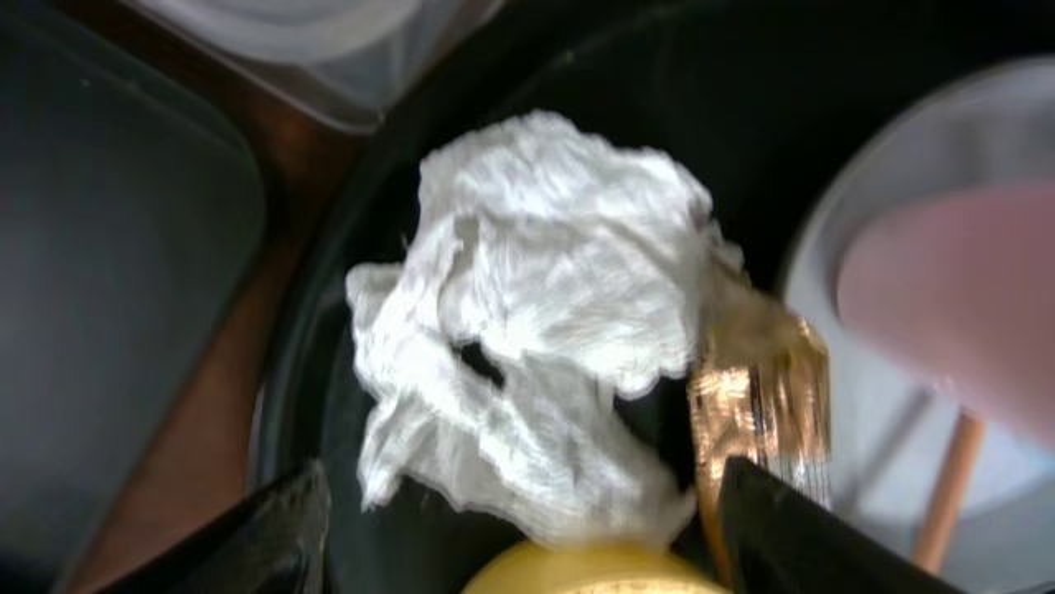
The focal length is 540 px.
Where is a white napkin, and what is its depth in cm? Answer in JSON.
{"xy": [566, 246], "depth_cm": 14.5}
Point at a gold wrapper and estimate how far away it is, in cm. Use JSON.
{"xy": [760, 377], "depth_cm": 15.1}
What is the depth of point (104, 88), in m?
0.149
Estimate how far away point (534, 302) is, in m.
0.145
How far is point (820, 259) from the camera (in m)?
0.188
